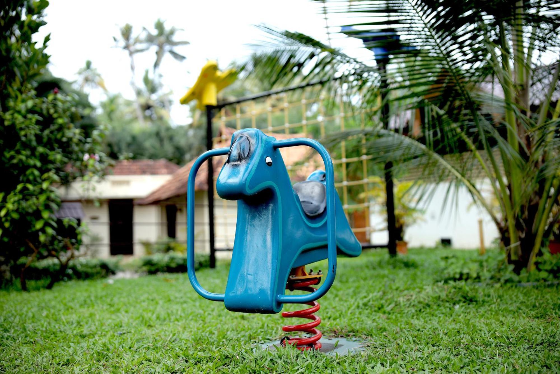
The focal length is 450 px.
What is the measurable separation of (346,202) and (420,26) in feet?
13.1

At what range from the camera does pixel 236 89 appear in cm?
2273

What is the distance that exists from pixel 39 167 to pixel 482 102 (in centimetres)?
550

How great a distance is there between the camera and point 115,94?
91.1ft

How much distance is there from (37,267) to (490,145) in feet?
21.8

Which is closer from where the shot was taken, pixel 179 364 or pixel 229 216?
pixel 179 364

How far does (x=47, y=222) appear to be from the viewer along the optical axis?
5977mm

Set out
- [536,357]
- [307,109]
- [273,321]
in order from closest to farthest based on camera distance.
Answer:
[536,357]
[273,321]
[307,109]

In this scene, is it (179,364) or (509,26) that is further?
(509,26)

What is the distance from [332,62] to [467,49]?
4.86ft

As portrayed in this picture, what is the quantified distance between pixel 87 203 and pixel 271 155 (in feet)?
48.2

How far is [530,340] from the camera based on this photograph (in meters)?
2.46

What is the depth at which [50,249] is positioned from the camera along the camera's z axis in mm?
5961

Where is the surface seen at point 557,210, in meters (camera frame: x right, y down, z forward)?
(2.69, 0.23, 4.38)

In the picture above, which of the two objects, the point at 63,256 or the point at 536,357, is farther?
the point at 63,256

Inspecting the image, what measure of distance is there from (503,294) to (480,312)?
54 centimetres

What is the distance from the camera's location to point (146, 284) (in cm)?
607

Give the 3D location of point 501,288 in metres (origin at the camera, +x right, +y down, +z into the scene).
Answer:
(1.92, 0.88, 3.91)

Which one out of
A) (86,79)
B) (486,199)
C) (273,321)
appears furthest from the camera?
(86,79)

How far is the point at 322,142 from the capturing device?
5.43 m

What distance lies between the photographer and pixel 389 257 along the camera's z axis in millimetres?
6246

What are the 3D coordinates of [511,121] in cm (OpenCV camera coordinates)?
(212, -60, 413)

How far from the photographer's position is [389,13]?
130 inches
